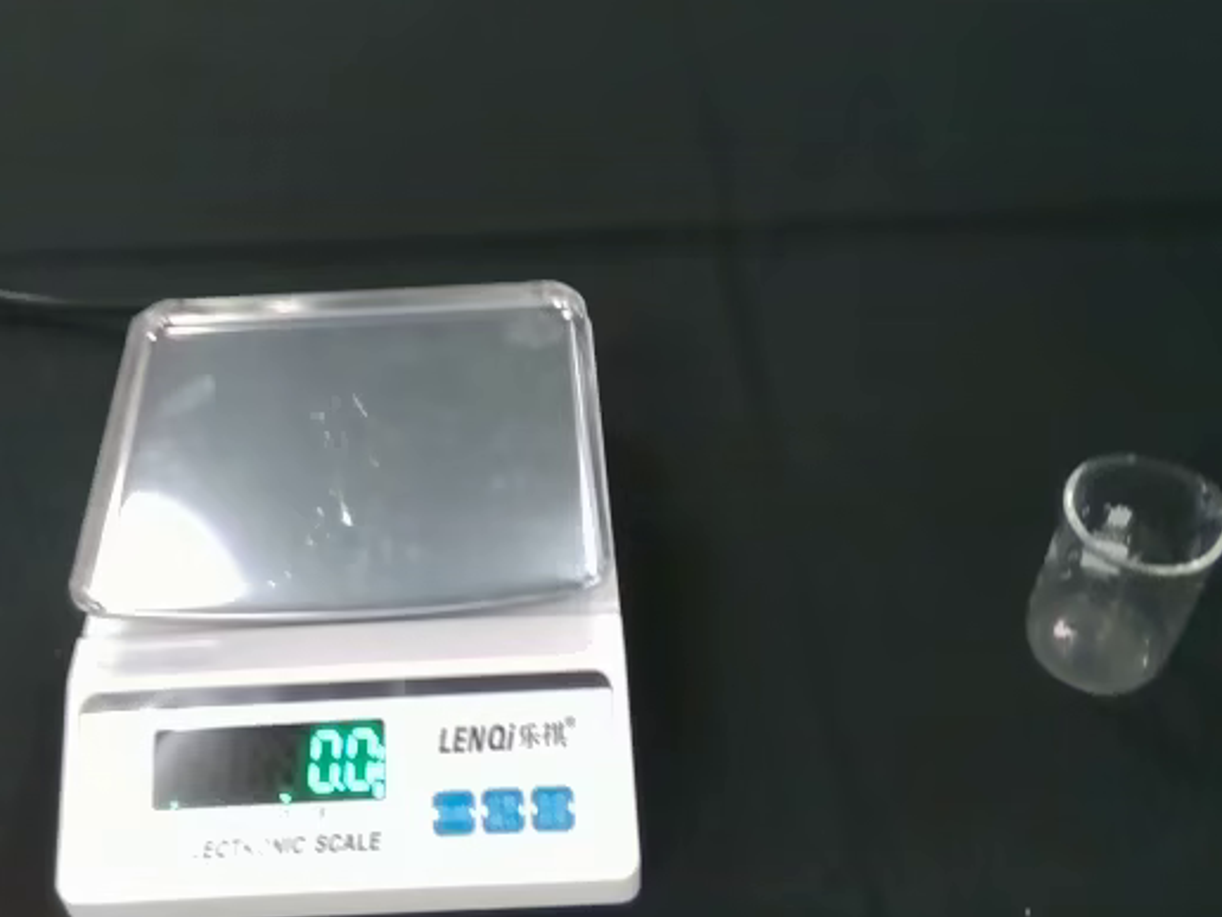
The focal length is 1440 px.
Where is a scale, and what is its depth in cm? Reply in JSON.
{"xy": [346, 695], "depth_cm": 48.5}
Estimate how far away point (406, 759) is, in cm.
47.8
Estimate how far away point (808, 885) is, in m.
0.483
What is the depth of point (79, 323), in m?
0.696
